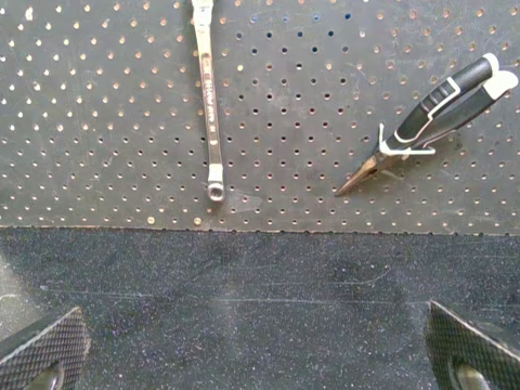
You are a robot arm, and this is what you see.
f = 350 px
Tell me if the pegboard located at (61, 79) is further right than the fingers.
Nope.

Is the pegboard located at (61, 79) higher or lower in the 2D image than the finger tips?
In the 2D image, the pegboard located at (61, 79) appears higher than the finger tips.

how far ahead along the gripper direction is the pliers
The along-axis distance from the fingertips to the pliers works out to 22.5 centimeters.

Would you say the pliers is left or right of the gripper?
For alignment with the pliers, the direction of travel is right.

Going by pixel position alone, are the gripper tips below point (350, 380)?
Nope.

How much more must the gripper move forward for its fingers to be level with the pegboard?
For the fingertips to be even with the pegboard, the arm must advance 26.2 centimeters.

